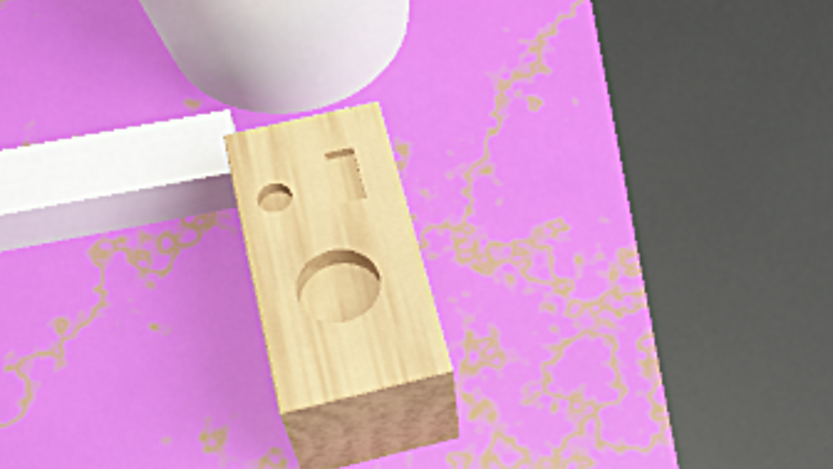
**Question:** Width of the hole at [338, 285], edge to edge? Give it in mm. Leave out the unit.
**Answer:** 24

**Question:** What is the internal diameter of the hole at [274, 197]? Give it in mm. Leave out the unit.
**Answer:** 10

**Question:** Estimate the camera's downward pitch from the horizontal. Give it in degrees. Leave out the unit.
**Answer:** 58

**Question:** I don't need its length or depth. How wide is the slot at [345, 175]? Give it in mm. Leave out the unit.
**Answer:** 9

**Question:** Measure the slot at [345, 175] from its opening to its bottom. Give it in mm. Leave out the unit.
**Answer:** 4

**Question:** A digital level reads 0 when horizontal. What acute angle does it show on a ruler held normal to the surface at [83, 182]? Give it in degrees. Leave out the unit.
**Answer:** 90

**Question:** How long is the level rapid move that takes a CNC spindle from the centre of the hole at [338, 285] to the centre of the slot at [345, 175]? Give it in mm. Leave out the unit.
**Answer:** 37

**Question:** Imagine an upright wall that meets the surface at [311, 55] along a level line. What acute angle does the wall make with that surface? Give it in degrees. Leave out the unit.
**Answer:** 7

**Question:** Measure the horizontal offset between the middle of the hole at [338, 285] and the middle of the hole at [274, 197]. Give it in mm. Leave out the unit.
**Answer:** 36

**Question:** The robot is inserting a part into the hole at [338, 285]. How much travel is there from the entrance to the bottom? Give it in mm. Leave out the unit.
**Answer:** 8

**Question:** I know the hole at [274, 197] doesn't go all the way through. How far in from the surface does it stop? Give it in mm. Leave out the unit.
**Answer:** 5

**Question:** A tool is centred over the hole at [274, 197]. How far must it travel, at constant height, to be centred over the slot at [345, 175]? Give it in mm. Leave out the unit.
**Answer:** 21

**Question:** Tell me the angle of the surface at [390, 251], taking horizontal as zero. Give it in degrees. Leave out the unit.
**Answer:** 0

